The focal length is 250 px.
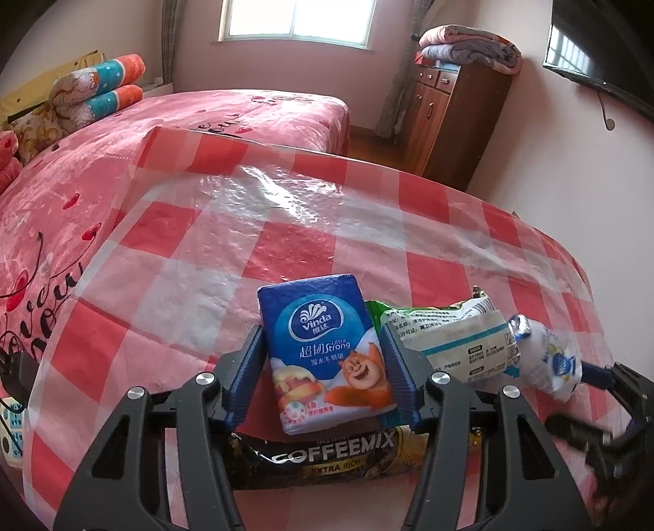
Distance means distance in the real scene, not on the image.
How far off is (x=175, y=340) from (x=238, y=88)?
255.3 cm

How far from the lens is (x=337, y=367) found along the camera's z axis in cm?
9.8

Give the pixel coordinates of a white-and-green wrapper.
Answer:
(450, 339)

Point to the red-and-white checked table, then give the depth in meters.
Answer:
(286, 229), 0.187 meters

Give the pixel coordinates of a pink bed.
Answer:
(164, 123)

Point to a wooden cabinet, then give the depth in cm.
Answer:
(450,110), 96.8 cm

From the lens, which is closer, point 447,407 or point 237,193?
point 447,407

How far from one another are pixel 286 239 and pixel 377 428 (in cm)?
13.7

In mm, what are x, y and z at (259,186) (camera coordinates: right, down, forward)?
(-59, -74, 219)

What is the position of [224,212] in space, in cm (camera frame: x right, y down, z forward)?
(-8.1, -4.4, 19.0)

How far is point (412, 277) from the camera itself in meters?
0.18

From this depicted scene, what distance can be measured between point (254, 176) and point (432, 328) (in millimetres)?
205

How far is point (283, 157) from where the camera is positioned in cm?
25.0

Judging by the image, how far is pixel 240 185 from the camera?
0.713ft

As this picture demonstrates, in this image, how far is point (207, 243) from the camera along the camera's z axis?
16.7 centimetres

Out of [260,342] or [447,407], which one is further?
[260,342]

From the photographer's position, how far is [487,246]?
0.715 ft

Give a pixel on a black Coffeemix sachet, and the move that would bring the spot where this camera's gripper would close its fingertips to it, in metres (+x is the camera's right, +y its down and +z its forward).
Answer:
(327, 458), offset (0.002, 0.043, -0.050)

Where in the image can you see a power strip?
(10, 425)

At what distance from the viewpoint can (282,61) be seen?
165.9 cm

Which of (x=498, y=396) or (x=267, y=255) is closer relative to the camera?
(x=498, y=396)

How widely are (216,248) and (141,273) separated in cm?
5.8

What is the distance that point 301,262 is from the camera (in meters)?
0.17
